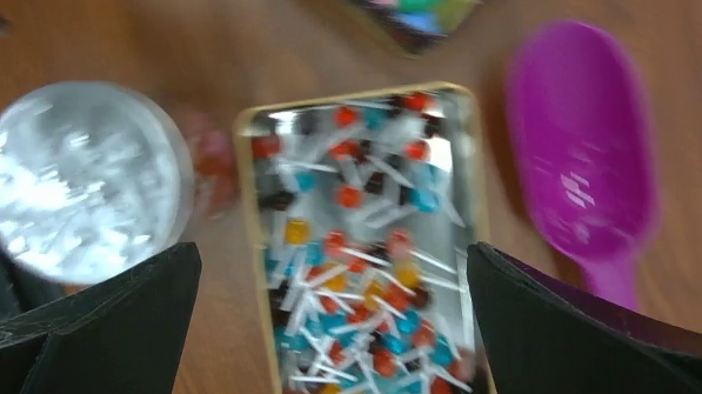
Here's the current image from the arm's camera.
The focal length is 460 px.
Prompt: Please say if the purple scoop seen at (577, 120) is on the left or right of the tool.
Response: right

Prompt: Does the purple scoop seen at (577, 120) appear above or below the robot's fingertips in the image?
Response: Above

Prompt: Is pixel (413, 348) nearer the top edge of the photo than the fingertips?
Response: No

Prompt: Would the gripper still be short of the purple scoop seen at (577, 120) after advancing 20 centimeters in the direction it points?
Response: No

